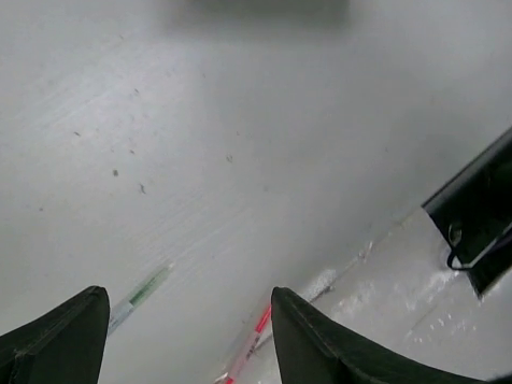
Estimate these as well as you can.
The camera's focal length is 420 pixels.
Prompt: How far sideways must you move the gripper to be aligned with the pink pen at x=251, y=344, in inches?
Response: right by 1.9 inches

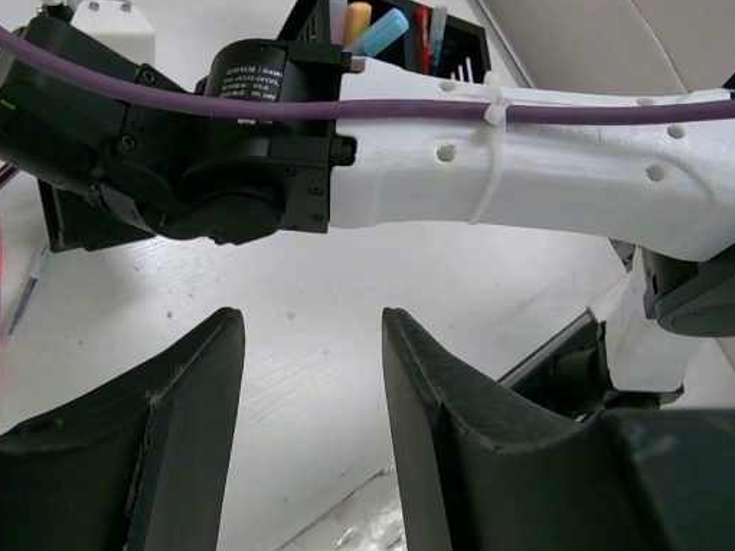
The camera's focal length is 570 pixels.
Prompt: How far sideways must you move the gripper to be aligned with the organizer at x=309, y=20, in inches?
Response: left by 0.6 inches

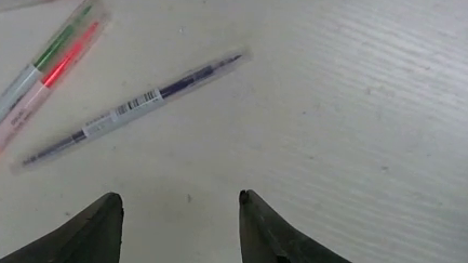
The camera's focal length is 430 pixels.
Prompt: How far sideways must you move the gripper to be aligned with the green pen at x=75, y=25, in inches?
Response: left by 2.4 inches

